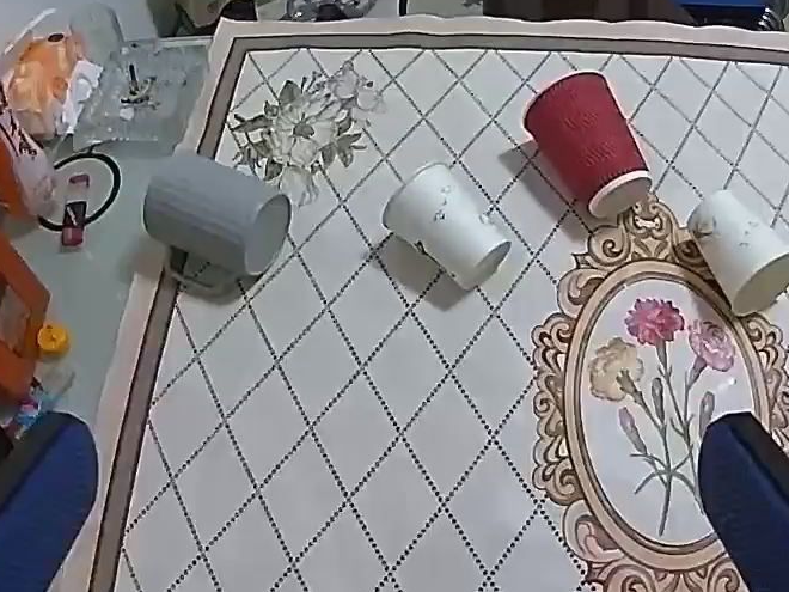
### Is the grey mug located at (205, 208) less or more of a hazard to an arm working on the right side of the view than to one on the left?
Less

### If your gaze crosses the photo side to side and lands on the grey mug located at (205, 208) later than the red paper cup located at (576, 122), which edge is it heading toward, left or right?
Left

### Suppose the image is cut in two down the middle and only the right piece is saved. Is the white paper cup located at (742, 246) in the saved piece?
Yes

### If you nudge a selection box from the white paper cup located at (742, 246) to the red paper cup located at (576, 122) on this image using arrow keys, do you press left or right?
Left

